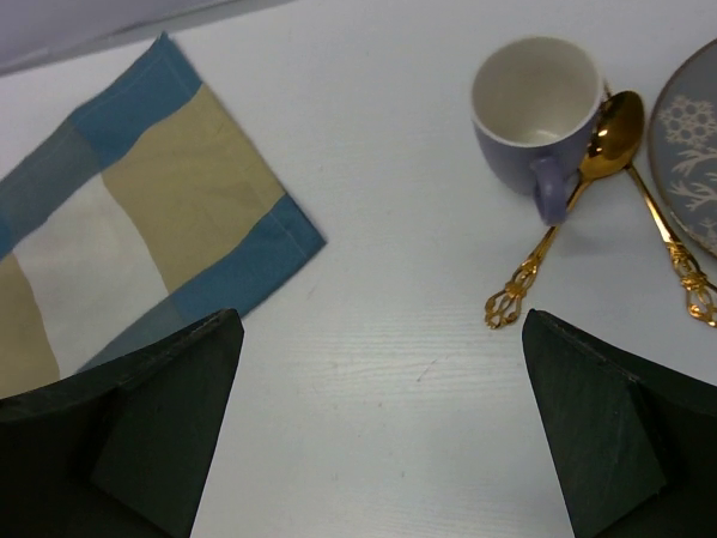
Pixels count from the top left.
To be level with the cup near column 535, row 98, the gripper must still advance 9 inches.
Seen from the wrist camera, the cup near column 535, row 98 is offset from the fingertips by 4 inches to the right.
